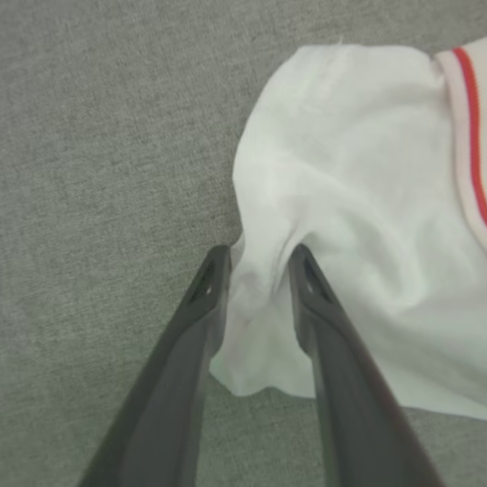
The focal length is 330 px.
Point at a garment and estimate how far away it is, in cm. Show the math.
Pixel: (467, 173)
Edges: (445, 52), (445, 412)
Size in pixels = 412 − 52 = 360 px
Physical size ≈ 11.7 cm
Depth = focal length × physical size / size in pixels = 330 × 11.7 / 360 = 10.7 cm
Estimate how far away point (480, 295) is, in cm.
10.0
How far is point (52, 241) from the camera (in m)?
0.12
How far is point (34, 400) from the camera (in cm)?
11.5
